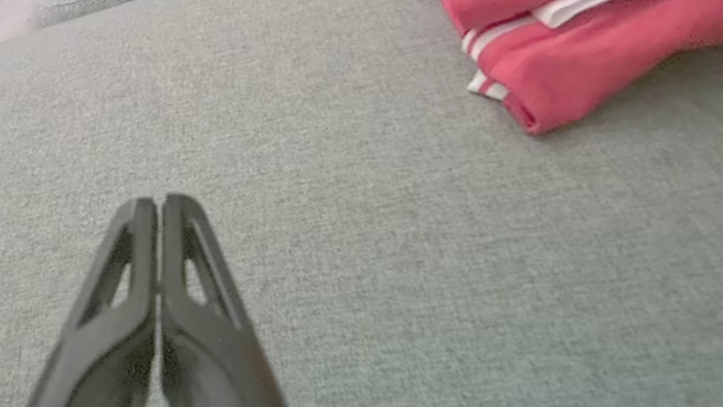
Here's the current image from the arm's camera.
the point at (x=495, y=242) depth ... 21.3 centimeters
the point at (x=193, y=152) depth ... 26.1 centimeters
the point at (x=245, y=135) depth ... 26.3 centimeters
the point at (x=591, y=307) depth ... 19.6 centimeters
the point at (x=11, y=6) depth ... 163.9 centimeters
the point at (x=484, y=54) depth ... 25.2 centimeters
